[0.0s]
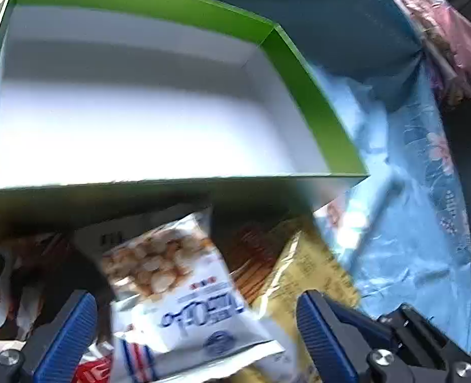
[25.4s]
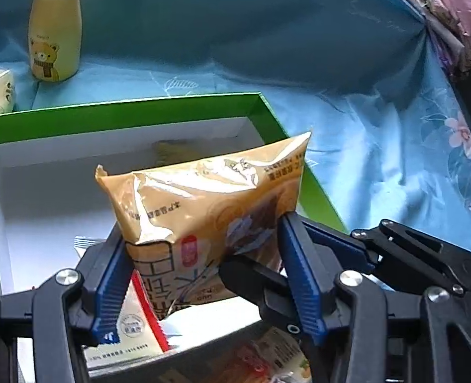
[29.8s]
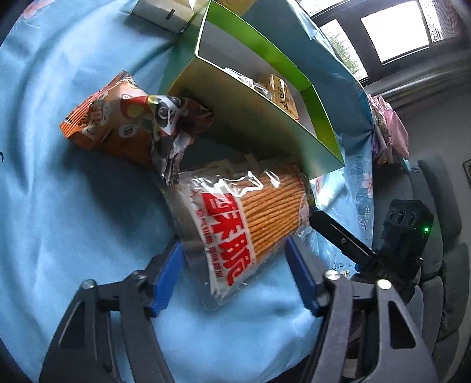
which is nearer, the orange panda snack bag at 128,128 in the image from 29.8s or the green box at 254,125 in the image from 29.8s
orange panda snack bag

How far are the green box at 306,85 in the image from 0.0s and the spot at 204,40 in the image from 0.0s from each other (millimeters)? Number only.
115

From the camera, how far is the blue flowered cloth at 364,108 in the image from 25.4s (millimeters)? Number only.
492

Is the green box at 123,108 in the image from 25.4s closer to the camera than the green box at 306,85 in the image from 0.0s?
yes

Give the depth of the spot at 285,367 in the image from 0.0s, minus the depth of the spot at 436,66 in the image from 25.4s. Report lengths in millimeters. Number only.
-412

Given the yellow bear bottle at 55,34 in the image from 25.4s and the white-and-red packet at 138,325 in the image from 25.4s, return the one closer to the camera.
white-and-red packet

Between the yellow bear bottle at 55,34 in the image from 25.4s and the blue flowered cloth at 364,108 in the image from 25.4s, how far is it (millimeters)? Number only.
485

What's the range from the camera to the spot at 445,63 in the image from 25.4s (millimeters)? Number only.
557

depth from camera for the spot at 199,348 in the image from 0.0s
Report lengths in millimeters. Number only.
112

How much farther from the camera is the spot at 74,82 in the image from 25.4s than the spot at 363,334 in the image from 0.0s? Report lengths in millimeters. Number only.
184

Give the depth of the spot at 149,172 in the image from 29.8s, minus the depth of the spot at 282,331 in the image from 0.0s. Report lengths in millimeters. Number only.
-28

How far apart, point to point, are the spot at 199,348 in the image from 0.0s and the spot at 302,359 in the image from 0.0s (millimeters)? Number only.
76

